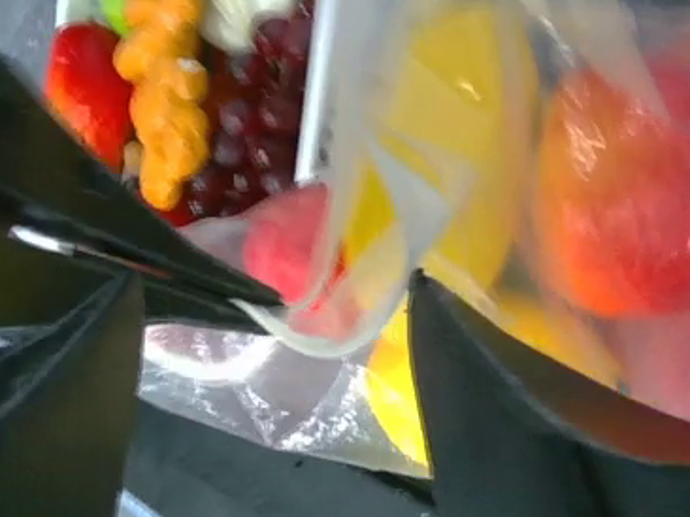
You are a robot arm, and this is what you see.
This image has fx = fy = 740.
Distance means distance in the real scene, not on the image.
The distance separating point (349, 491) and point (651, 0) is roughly 31 centimeters.
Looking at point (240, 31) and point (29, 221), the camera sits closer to point (29, 221).
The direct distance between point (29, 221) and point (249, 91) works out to 22 centimeters.
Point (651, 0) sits 32 centimeters from the camera.
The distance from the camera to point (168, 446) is 56 centimeters.
